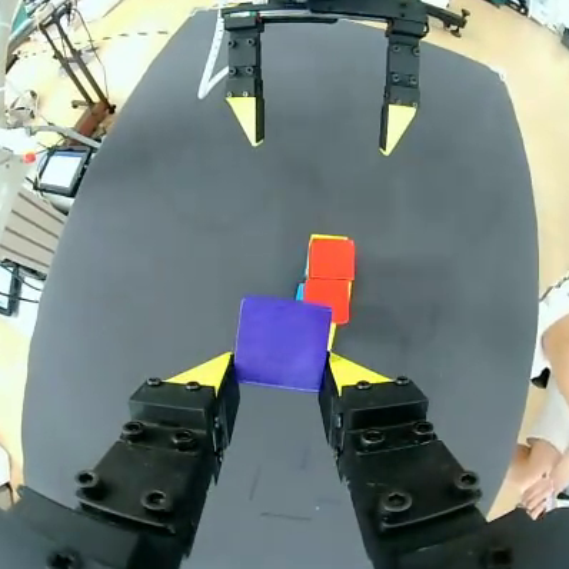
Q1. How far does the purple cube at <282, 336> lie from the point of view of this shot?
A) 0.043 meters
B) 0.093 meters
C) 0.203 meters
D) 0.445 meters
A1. B

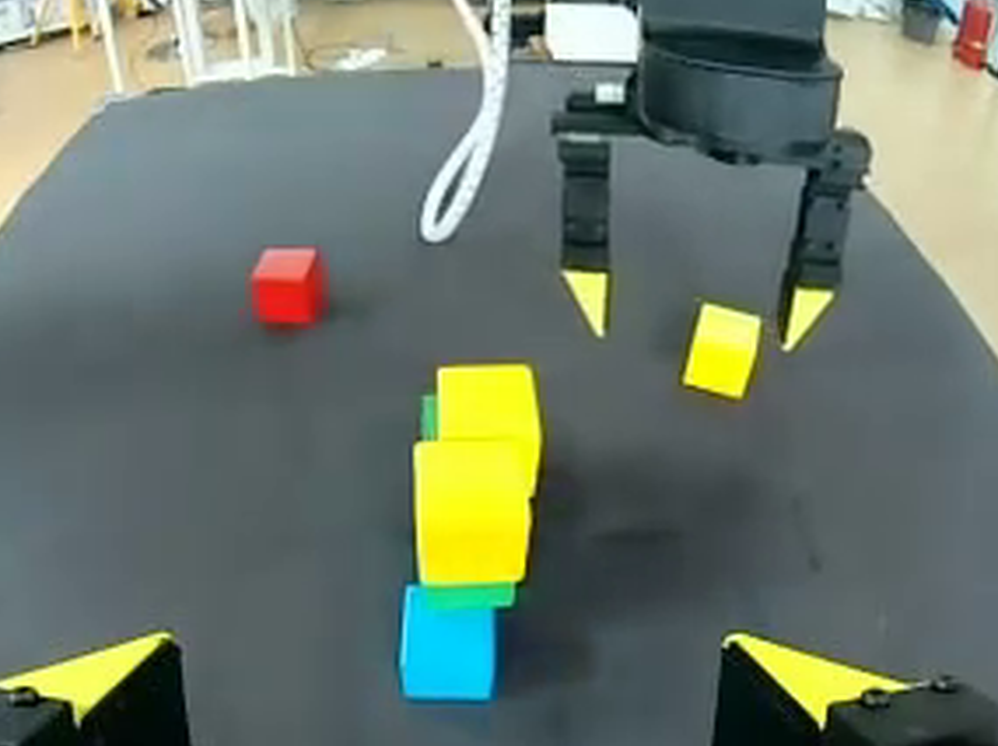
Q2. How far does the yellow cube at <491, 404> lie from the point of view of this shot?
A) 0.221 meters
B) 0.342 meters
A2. A

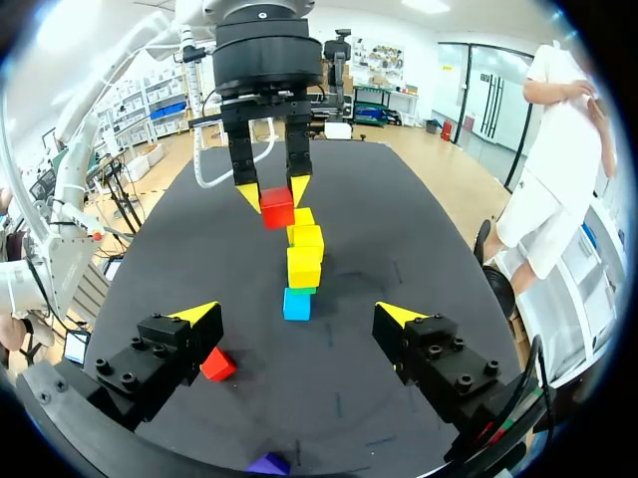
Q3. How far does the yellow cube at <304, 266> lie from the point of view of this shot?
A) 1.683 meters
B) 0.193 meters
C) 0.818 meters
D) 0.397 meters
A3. B

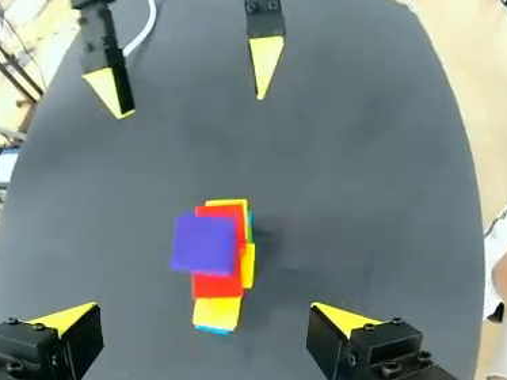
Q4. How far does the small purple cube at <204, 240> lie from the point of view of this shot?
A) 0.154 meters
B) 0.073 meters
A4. A

